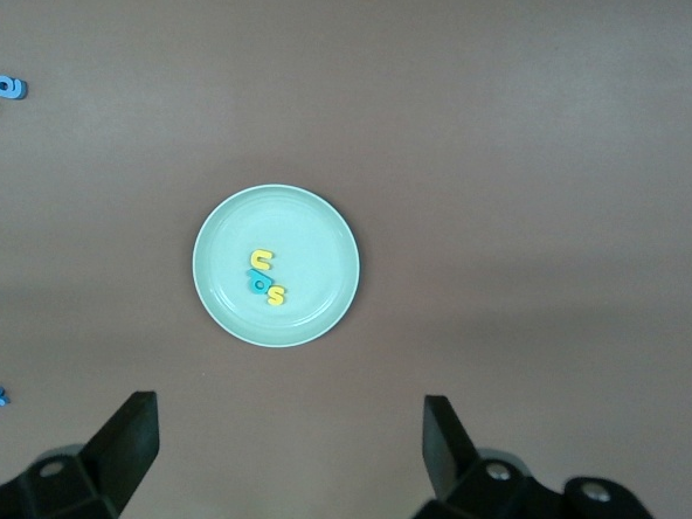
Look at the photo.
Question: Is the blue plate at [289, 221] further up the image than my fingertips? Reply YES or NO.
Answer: YES

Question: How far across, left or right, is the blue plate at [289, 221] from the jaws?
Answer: left: 28 millimetres

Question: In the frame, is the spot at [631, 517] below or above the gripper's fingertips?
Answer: below

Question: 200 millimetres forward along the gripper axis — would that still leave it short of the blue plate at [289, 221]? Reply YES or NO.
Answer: YES

